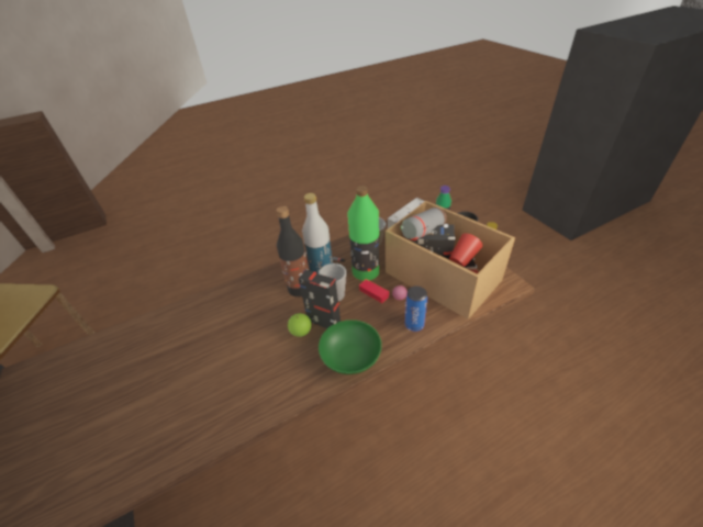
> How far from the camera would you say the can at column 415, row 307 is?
0.976 m
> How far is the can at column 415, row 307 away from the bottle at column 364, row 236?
0.254 m
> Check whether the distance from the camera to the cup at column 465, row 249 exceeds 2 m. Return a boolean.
False
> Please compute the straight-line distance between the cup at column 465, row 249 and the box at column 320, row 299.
0.435 m
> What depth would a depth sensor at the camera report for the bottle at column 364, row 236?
1.079 m
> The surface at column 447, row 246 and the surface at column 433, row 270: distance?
0.103 m
